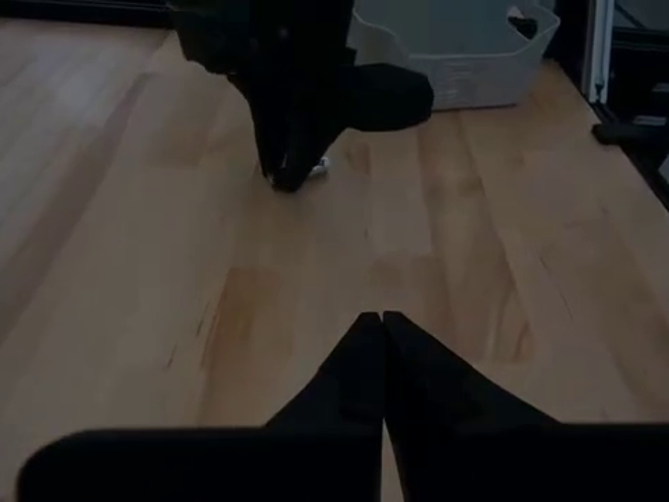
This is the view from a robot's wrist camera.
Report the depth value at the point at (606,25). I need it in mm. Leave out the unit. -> 485
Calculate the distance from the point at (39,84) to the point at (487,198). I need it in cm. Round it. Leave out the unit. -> 43
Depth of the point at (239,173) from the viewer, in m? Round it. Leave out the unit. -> 0.36
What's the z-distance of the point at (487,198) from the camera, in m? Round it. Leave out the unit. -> 0.36
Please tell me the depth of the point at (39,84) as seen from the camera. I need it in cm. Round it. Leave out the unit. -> 44
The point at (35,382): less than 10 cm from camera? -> nope
